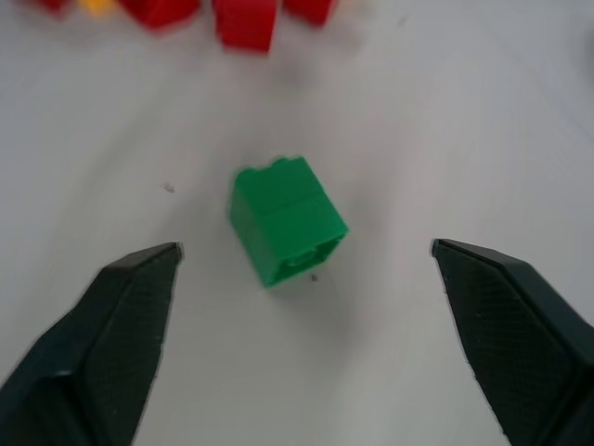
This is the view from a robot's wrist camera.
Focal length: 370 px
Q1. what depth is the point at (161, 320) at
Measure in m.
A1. about 0.085 metres

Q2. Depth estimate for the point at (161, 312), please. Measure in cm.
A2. about 8.6 centimetres

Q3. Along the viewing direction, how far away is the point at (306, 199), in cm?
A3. about 14.1 centimetres

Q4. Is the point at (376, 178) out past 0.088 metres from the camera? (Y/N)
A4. Y

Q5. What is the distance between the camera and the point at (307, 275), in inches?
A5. about 6.3 inches

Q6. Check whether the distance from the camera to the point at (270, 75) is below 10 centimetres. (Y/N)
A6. N

